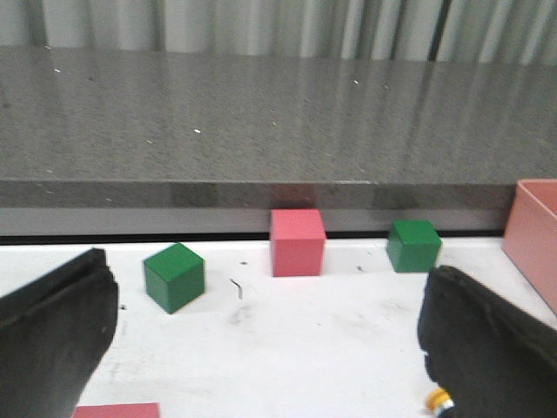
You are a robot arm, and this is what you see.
<question>Depth reading at the pink cube seen at x=298, y=237 in inches?</question>
<answer>19.2</answer>
<question>Not the length, the width: how wide is the pink cube seen at x=298, y=237 in inches?</question>
<answer>2.4</answer>
